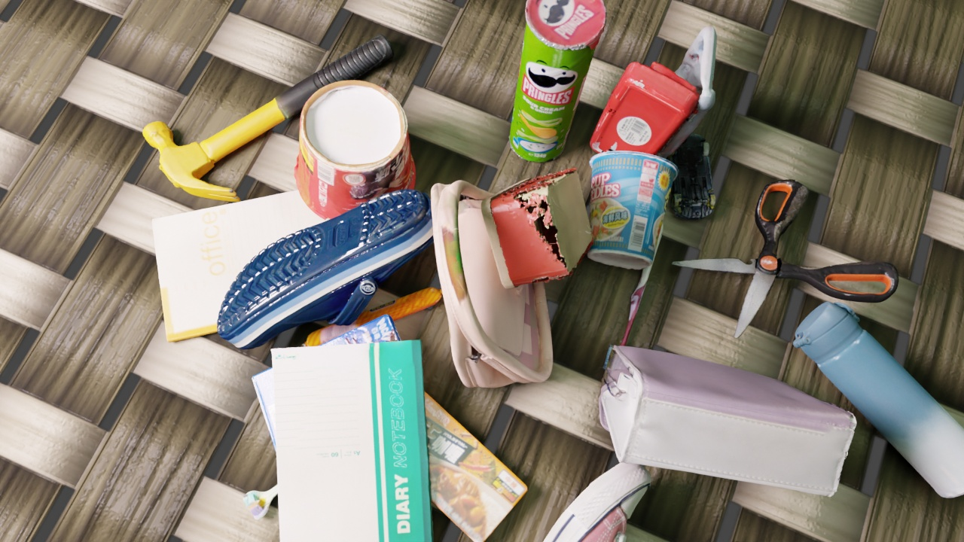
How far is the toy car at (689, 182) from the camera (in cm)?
80.1
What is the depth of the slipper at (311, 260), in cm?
71.6
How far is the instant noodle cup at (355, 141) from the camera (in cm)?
74.6
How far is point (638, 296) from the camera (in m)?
0.76
